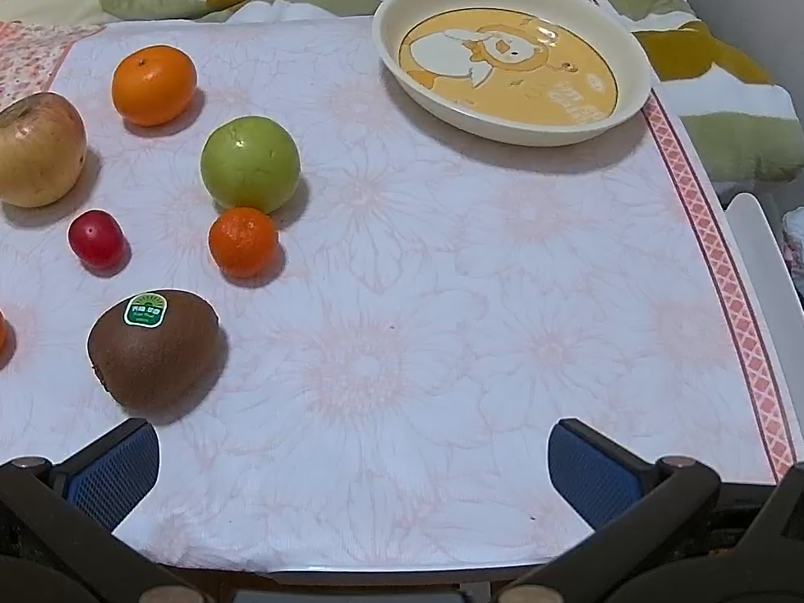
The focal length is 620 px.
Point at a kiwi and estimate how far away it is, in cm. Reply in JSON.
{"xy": [153, 347], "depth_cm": 26.1}
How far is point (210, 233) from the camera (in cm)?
31.3
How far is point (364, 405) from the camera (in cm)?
28.4
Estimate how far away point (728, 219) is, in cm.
33.2
